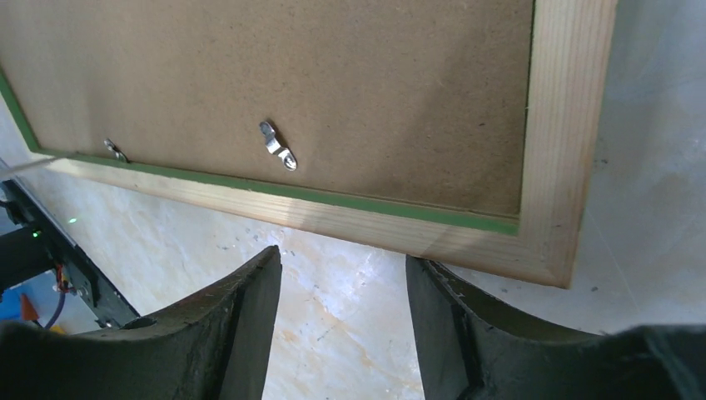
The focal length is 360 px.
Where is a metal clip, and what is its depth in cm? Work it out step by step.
Location: (275, 149)
Edges: (259, 124), (293, 170)
Apparent size = √((293 − 259)² + (170 − 124)²) = 57 px
Real size ≈ 2.5 cm
Depth = focal length × real size ÷ apparent size = 360 × 2.5 ÷ 57 = 15.8 cm
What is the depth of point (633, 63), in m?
0.088
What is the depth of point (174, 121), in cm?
19.5
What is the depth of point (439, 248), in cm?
13.3
